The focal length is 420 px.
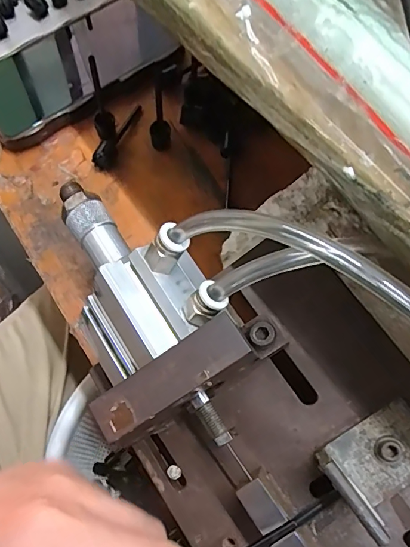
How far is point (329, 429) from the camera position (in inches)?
8.39

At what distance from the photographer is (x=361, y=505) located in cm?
15.8

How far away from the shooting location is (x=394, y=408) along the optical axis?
0.20m

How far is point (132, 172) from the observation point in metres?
0.33

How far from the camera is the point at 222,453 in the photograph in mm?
216

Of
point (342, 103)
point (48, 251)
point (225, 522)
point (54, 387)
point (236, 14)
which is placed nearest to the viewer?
point (342, 103)

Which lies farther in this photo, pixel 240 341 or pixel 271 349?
pixel 271 349

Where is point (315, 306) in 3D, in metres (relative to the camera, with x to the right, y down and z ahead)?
(0.058, 0.020, 0.235)

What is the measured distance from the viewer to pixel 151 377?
16.8cm

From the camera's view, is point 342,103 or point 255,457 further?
point 255,457

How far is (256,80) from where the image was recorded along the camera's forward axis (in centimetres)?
17.6

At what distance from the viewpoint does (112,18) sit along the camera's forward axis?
17.42 inches

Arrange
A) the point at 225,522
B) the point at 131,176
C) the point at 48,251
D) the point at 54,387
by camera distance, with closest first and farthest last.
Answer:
the point at 225,522 < the point at 48,251 < the point at 131,176 < the point at 54,387

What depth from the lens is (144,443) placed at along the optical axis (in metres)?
0.23

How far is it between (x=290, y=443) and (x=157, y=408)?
8.9cm

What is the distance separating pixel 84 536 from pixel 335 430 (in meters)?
0.14

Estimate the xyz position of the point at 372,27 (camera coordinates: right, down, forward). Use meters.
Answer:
(0.053, -0.077, 0.160)

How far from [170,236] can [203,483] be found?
0.440 feet

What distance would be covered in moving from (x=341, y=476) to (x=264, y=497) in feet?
0.13

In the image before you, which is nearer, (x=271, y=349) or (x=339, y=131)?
(x=339, y=131)

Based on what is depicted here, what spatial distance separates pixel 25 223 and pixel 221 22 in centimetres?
19.4

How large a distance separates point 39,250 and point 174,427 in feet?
0.53

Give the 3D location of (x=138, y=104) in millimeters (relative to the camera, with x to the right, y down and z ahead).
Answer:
(-55, -127, 354)
